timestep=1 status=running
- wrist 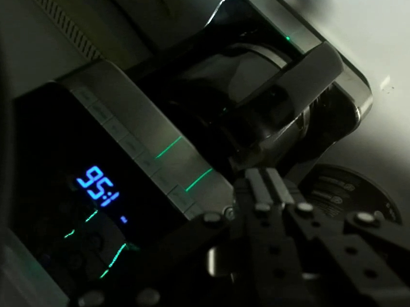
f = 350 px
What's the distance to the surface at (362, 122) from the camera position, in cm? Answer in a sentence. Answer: Seen from the camera, the surface at (362, 122) lies at a depth of 41.7 cm.
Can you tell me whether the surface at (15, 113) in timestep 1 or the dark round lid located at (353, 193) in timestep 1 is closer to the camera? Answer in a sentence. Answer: Checking the surface at (15, 113) in timestep 1 against the dark round lid located at (353, 193) in timestep 1, the one with less depth is the surface at (15, 113) in timestep 1.
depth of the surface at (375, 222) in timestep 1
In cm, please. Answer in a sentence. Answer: The range from the camera to the surface at (375, 222) in timestep 1 is 12.0 cm.
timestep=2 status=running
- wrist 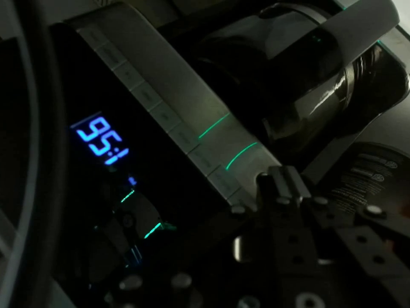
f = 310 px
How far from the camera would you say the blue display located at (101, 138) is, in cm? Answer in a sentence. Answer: The blue display located at (101, 138) has a depth from the camera of 16.5 cm.
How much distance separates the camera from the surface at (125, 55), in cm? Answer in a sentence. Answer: The camera sees the surface at (125, 55) at a depth of 18.8 cm.
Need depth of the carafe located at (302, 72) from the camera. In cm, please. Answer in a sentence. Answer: The camera sees the carafe located at (302, 72) at a depth of 19.0 cm.
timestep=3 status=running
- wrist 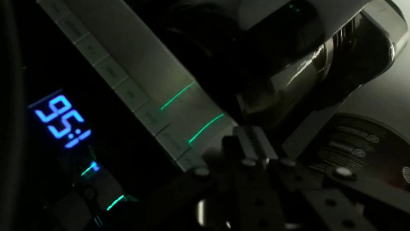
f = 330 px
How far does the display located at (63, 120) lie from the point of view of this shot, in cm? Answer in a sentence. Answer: In this image, the depth of the display located at (63, 120) is roughly 15.1 cm.
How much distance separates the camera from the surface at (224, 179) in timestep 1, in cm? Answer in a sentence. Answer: Looking through the camera, the surface at (224, 179) in timestep 1 is about 25.8 cm away.
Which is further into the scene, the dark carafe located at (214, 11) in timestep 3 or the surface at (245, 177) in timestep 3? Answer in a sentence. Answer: Given the dark carafe located at (214, 11) in timestep 3 and the surface at (245, 177) in timestep 3, the farther one from the lens is the dark carafe located at (214, 11) in timestep 3.
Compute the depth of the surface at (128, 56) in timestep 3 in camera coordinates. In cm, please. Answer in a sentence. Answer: Relative to the camera, the surface at (128, 56) in timestep 3 sits at a depth of 17.6 cm.
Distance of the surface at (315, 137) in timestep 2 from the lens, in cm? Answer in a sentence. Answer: Seen from the camera, the surface at (315, 137) in timestep 2 lies at a depth of 29.5 cm.
